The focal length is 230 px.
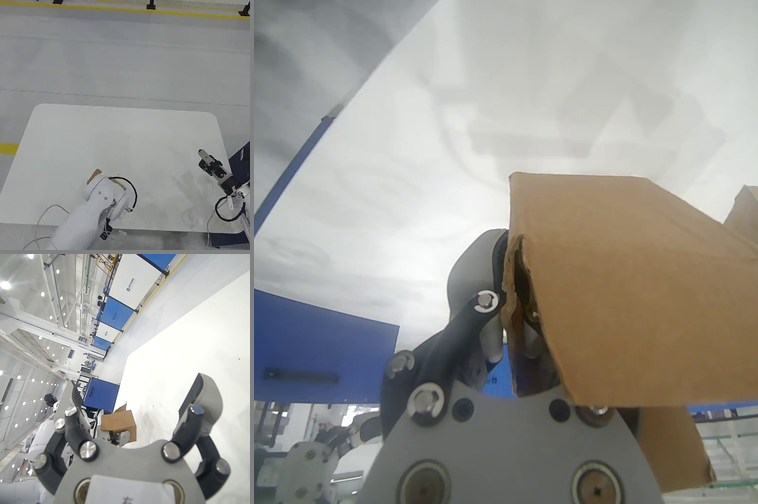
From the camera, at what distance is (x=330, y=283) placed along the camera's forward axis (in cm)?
35.9

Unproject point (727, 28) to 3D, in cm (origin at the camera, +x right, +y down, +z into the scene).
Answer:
(11.4, -11.5, 9.6)

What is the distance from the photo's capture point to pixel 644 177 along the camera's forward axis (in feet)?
0.596

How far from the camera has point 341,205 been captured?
21.0 centimetres

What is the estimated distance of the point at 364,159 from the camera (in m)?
0.168

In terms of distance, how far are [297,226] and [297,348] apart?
377mm

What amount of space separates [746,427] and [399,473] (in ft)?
21.870

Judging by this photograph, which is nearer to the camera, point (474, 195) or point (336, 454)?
point (474, 195)

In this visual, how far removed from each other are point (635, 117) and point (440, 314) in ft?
1.584

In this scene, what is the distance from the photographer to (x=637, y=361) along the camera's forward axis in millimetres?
61

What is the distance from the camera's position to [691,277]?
0.076 meters

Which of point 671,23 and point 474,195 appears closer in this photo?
point 671,23

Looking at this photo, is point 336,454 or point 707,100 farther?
point 336,454

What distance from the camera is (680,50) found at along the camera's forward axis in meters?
0.108

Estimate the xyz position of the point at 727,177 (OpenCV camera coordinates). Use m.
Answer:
(0.193, -0.064, 0.180)

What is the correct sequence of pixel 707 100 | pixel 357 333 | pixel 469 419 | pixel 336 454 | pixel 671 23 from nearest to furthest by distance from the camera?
1. pixel 469 419
2. pixel 671 23
3. pixel 707 100
4. pixel 336 454
5. pixel 357 333

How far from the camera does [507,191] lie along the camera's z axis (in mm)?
197

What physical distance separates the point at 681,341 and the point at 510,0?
0.152 m

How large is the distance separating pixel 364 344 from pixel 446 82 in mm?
631

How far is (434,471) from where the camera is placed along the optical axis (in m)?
0.049

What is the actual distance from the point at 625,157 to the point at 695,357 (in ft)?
0.500

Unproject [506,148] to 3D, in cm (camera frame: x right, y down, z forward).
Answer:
(0.0, -7.4, 16.2)

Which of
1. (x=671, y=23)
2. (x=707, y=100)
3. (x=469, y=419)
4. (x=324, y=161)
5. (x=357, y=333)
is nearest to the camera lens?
(x=469, y=419)
